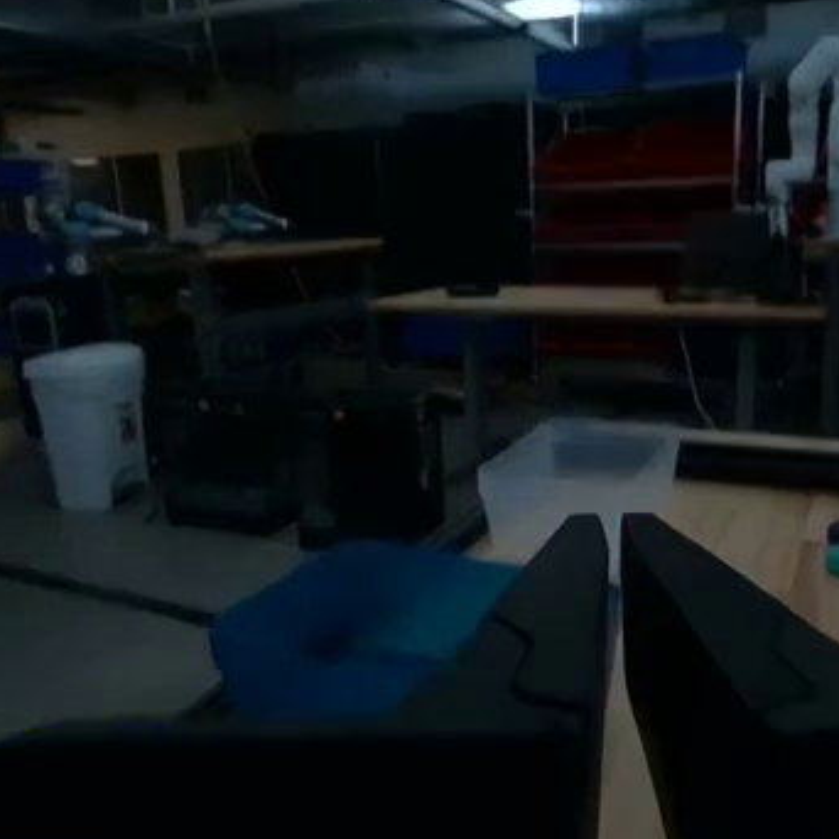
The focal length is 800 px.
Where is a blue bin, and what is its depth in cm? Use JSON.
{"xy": [707, 57], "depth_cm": 370.5}
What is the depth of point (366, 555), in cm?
47.4
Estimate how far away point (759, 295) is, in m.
2.858
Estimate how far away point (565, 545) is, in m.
0.094
